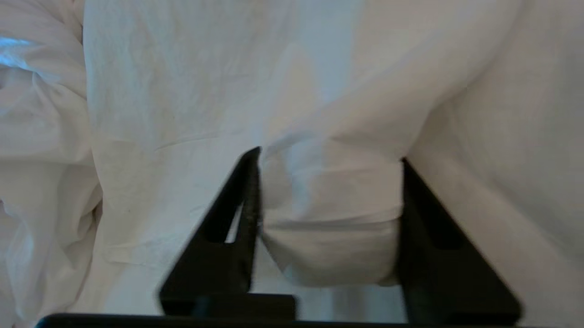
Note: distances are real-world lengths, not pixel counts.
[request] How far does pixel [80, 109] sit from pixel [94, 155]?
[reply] ~5.1 cm
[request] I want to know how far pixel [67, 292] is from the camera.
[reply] ~30.0 cm
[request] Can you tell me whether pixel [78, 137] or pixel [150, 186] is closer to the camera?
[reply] pixel [150, 186]
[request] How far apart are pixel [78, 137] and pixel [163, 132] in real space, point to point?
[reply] ~12.8 cm
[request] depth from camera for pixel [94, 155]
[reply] ~26.9 cm
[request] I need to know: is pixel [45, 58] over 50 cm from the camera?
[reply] nope
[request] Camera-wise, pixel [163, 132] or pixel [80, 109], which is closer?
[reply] pixel [163, 132]
